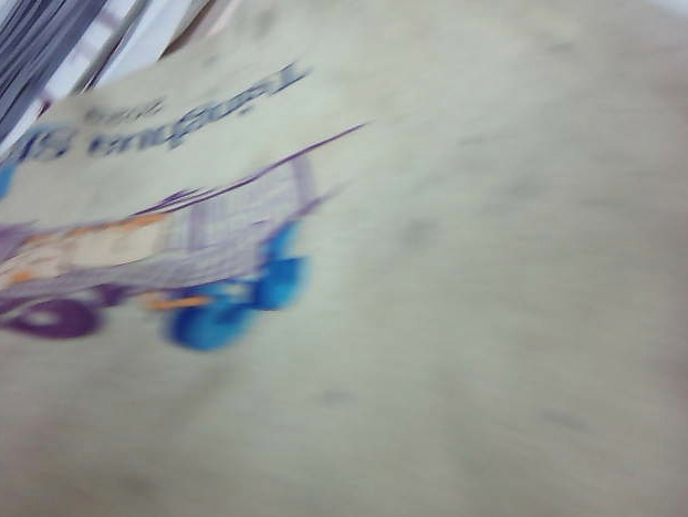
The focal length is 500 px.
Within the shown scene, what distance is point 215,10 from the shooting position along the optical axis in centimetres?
38.1

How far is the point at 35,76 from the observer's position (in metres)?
0.47

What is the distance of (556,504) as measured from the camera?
0.14m

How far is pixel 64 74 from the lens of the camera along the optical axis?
460mm

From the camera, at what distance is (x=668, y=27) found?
0.579ft

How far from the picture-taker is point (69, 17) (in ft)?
1.49

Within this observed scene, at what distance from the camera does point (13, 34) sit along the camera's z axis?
447mm

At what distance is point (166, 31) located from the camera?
0.39 meters

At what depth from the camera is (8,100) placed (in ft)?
1.53
